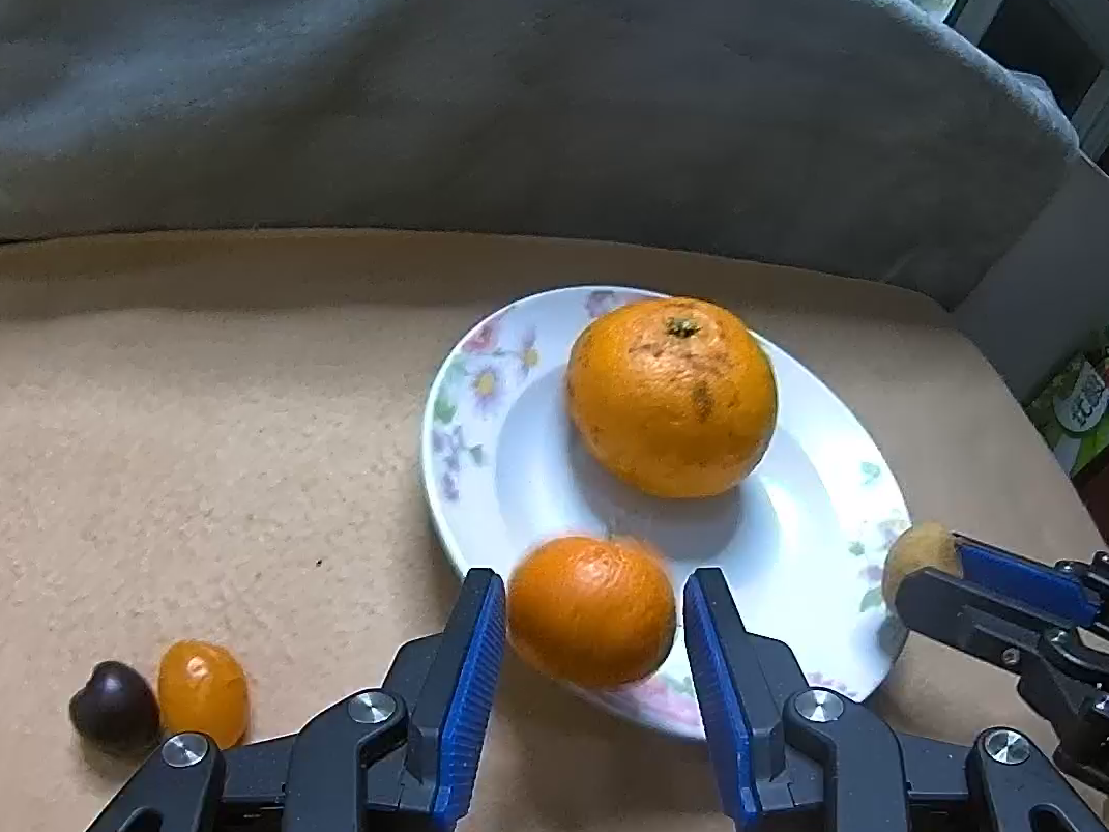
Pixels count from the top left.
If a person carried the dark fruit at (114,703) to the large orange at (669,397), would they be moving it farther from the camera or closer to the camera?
farther
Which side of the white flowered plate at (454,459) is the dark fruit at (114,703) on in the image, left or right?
left
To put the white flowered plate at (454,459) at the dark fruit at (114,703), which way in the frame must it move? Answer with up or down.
down
